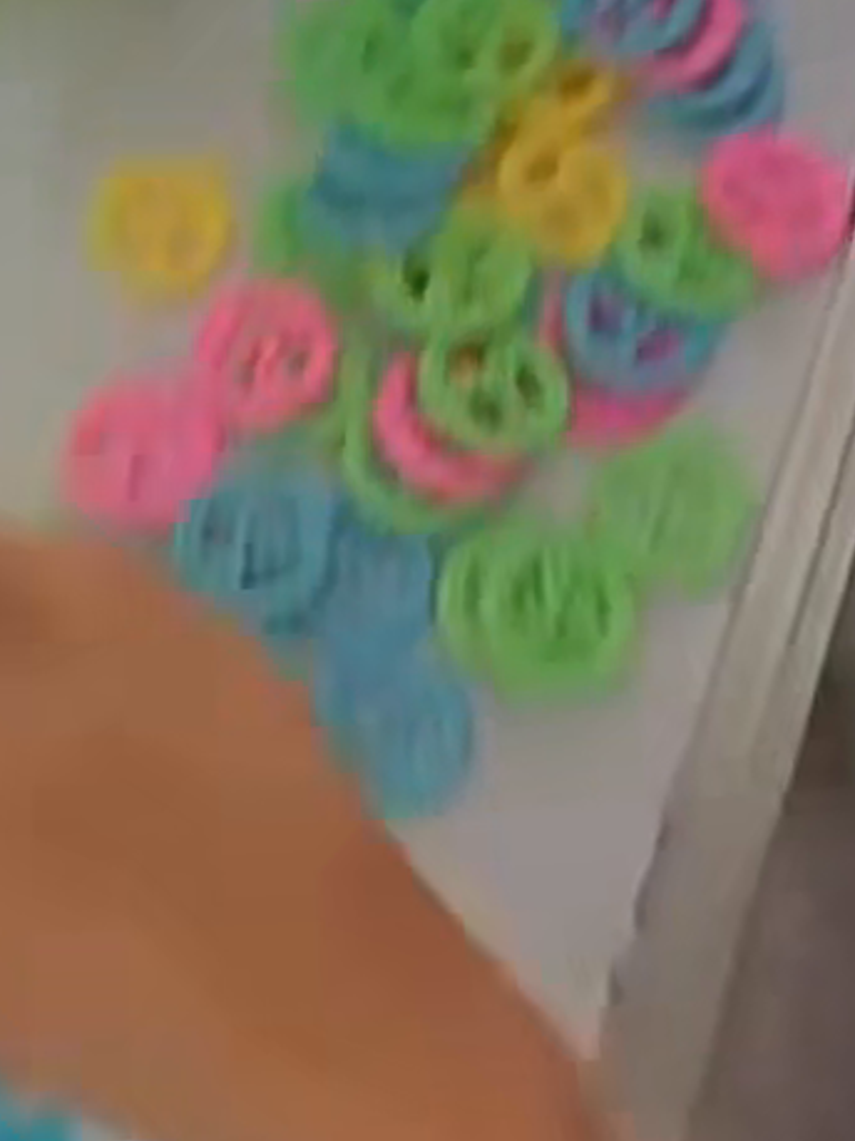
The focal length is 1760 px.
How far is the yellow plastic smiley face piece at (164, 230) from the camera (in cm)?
36.1
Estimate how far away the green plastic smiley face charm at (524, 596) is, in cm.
32.7
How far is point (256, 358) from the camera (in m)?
0.344
